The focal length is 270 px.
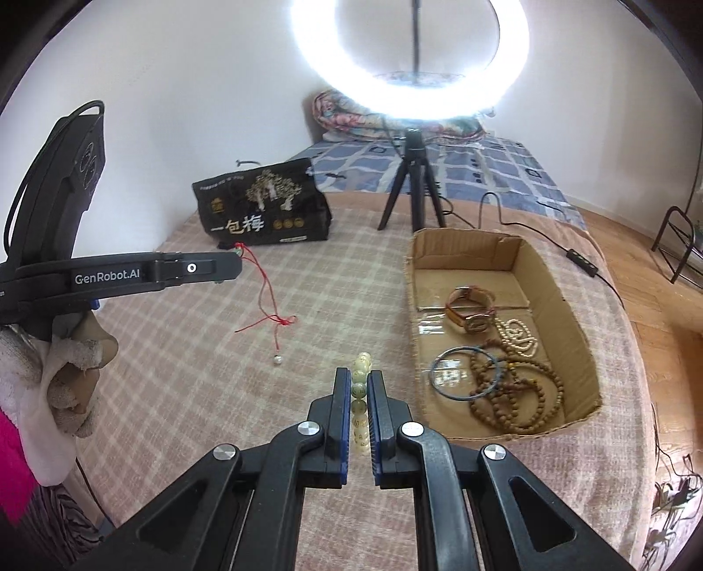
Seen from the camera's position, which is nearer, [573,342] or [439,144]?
[573,342]

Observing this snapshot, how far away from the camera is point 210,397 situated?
0.264 meters

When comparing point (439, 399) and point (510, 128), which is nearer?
point (439, 399)

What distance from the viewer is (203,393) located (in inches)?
10.56

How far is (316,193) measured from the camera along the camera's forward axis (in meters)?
0.390

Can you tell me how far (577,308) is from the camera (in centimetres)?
29.0

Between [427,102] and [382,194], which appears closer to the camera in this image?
[427,102]

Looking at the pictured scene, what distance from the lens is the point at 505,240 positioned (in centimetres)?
31.9

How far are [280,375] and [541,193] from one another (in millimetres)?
806

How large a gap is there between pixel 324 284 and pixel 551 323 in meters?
0.298

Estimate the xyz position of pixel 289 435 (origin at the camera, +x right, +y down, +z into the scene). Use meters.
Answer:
(-0.019, 0.038, 0.071)

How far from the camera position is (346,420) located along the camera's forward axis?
0.082m

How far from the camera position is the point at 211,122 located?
0.554 meters

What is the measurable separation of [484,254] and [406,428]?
1.099 feet

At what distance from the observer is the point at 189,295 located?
15.27 inches

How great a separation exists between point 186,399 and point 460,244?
15.81 inches

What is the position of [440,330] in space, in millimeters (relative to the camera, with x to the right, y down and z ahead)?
(98, 29, 293)

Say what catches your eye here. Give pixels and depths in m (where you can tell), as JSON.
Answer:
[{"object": "pale yellow bead bracelet", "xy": [361, 371]}, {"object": "cardboard box", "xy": [567, 316], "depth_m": 0.222}]
